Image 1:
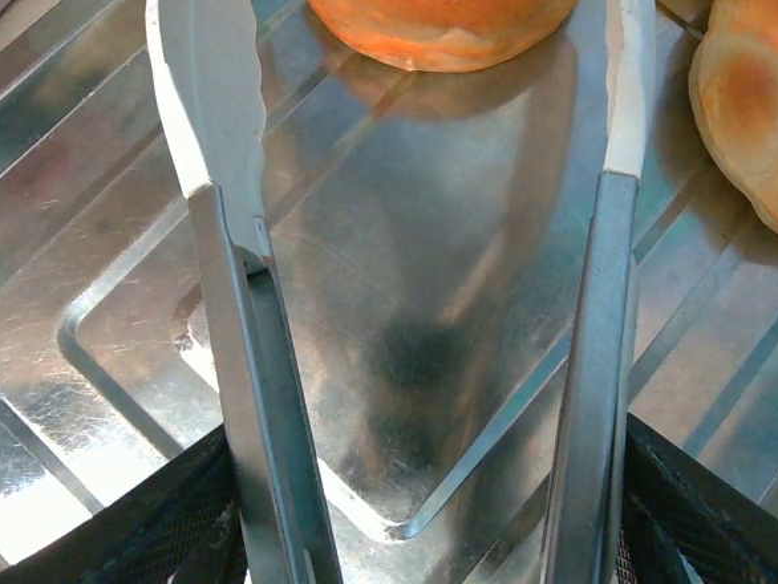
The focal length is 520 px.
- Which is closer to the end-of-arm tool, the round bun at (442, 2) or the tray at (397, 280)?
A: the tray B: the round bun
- A: the tray
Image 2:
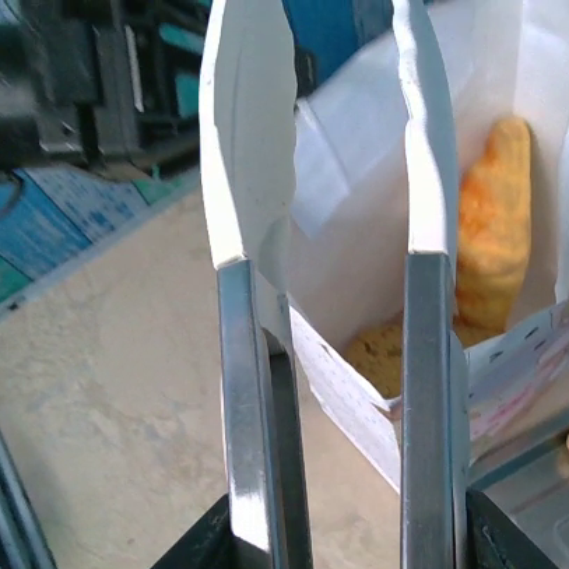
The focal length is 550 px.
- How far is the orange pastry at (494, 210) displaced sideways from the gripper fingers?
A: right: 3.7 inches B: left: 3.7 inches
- A: right: 3.7 inches
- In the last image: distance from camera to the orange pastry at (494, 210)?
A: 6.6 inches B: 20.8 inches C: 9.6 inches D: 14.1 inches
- D: 14.1 inches
